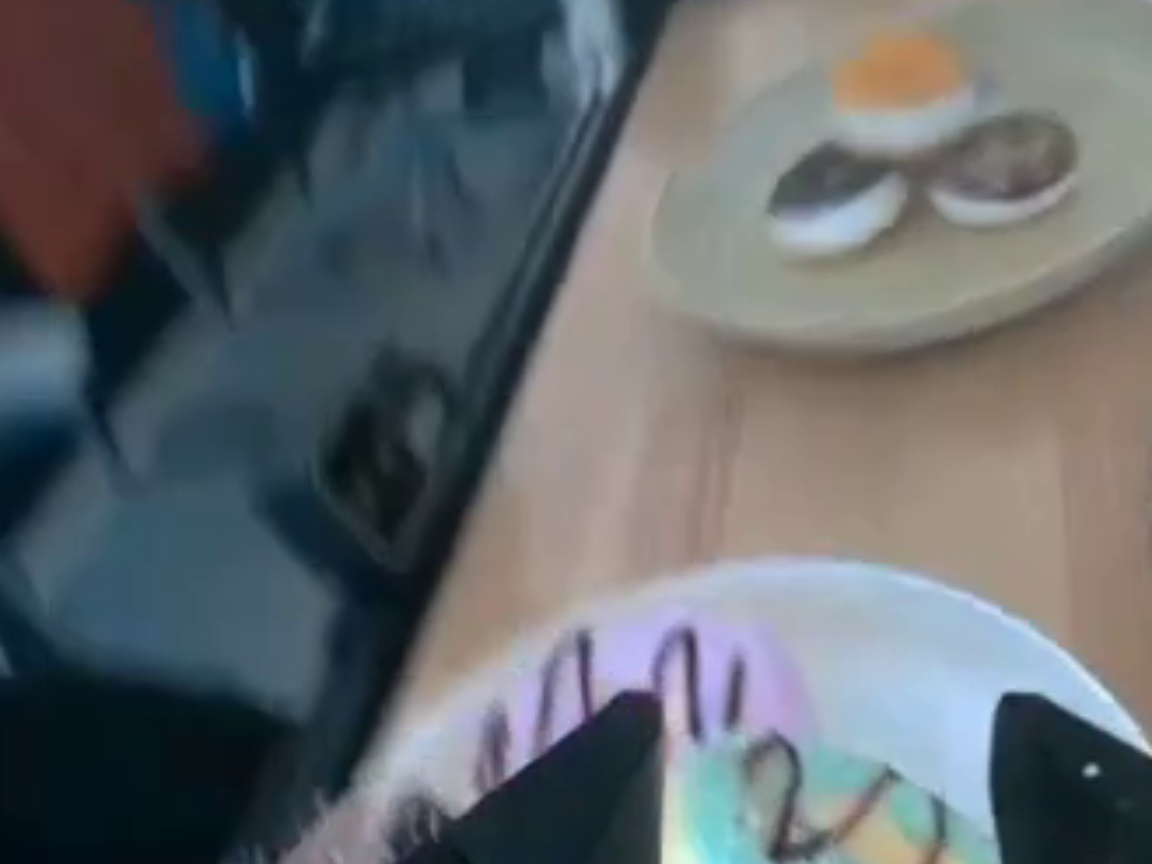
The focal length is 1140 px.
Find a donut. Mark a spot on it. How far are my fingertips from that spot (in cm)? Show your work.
Where the fingertips would meet: pixel (818, 771), depth: about 10.9 cm
Donut: pixel (1006, 173), depth: about 35.7 cm
Forward = object depth - fingertip depth = 35.7 - 10.9 = 24.8 cm
Right of the fingertips: about 8.4 cm
Down from the fingertips: about -14.6 cm
Total distance = sqrt(forward^2 + right^2 + down^2) = sqrt(24.8^2 + 8.4^2 + (-14.6)^2) = 30.0 cm
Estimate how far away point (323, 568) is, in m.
0.339
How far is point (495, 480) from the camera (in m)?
0.376
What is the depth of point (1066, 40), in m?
0.404
